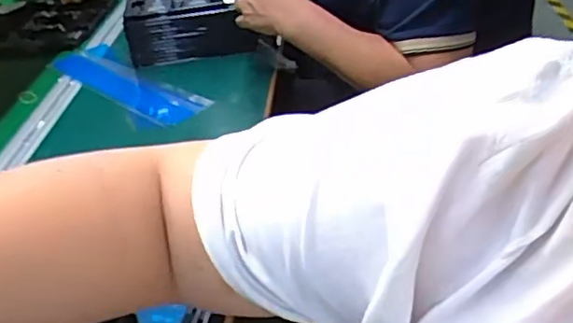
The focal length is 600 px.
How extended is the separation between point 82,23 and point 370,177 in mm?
1010

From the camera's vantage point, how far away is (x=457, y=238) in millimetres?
211

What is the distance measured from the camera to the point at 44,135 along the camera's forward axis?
80.4cm

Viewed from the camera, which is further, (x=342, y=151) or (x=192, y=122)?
(x=192, y=122)

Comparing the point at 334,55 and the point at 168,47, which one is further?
the point at 168,47

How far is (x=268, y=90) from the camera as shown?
2.904ft

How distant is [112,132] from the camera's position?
2.655 ft

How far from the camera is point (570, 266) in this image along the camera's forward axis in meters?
0.194

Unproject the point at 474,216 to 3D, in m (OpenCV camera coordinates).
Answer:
(0.064, 0.019, 0.204)

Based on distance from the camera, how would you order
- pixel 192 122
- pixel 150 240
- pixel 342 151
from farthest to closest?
1. pixel 192 122
2. pixel 150 240
3. pixel 342 151

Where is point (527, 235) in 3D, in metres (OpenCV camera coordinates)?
(0.080, 0.025, 0.198)

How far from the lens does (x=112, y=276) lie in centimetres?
29.2

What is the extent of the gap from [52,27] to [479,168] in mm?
1081

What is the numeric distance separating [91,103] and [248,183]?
648mm

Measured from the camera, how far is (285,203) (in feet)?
0.868

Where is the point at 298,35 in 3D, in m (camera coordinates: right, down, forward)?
(0.016, -0.171, 0.807)

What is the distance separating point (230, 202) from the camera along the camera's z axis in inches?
10.76

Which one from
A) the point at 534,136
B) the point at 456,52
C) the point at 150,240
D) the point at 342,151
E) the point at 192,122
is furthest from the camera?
the point at 192,122

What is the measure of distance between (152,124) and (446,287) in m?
0.624

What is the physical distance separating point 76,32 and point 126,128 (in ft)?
1.167

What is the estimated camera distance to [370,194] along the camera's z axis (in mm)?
244

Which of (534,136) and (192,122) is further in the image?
(192,122)

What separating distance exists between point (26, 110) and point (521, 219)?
82.4 cm
